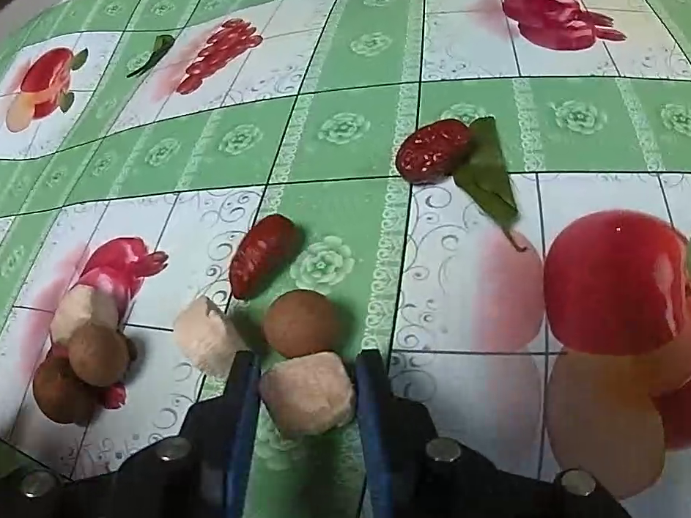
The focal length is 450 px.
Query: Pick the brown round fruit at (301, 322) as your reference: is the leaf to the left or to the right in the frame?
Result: Right
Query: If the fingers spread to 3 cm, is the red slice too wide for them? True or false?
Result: False
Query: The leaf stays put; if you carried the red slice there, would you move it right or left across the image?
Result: Right
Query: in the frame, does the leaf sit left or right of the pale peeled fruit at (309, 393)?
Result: Right
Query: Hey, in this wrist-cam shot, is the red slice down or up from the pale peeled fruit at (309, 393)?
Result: Up
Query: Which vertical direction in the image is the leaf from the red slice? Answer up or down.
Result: Up
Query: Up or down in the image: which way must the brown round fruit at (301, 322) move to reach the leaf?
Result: Up
